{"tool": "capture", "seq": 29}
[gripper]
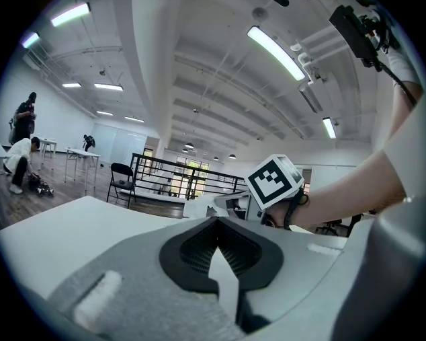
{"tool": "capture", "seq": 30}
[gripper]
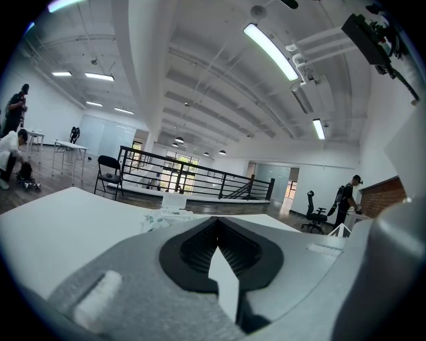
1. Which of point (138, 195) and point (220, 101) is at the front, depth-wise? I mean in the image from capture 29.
Point (138, 195)
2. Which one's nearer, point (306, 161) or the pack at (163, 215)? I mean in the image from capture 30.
The pack at (163, 215)
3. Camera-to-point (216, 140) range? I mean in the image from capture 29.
6.1m
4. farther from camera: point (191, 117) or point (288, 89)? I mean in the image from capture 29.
Point (191, 117)
